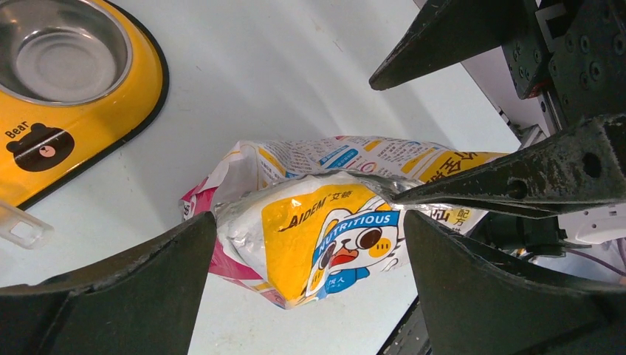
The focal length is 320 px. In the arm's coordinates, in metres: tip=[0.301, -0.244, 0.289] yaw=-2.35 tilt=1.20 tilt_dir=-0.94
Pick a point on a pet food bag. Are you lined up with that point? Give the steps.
Pet food bag: at (294, 195)
Where the gripper would land if lowered straight down: (282, 227)
Gap right in the picture: about 0.002 m
Gap up in the picture: about 0.017 m
Picture right, in the arm's axes = (cos(yaw), sin(yaw)) = (cos(-2.35), sin(-2.35)) = (-0.703, -0.711)
Picture up, in the arm's axes = (-sin(yaw), cos(yaw)) = (0.711, -0.703)
Move = gap right * picture right + gap up * picture up = 0.002 * (-0.703, -0.711) + 0.017 * (0.711, -0.703) = (0.011, -0.013) m
Goal = tip + move = (0.301, -0.244) + (0.011, -0.013) = (0.312, -0.257) m
Length of the move = sqrt(0.011^2 + (-0.013)^2) = 0.017 m
Lined up (within 0.02 m)? 0.017 < 0.02, so yes
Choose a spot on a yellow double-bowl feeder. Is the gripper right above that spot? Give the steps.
Yellow double-bowl feeder: at (83, 66)
Where the gripper would land if lowered straight down: (282, 227)
Gap right in the picture: about -0.189 m
Gap up in the picture: about 0.214 m
Picture right, in the arm's axes = (cos(yaw), sin(yaw)) = (cos(-2.35), sin(-2.35)) = (-0.703, -0.711)
Picture up, in the arm's axes = (-sin(yaw), cos(yaw)) = (0.711, -0.703)
Move = gap right * picture right + gap up * picture up = -0.189 * (-0.703, -0.711) + 0.214 * (0.711, -0.703) = (0.285, -0.016) m
Goal = tip + move = (0.301, -0.244) + (0.285, -0.016) = (0.586, -0.260) m
Length of the move = sqrt(0.285^2 + (-0.016)^2) = 0.285 m
Lined up (within 0.02 m)? 0.285 >= 0.02, so no
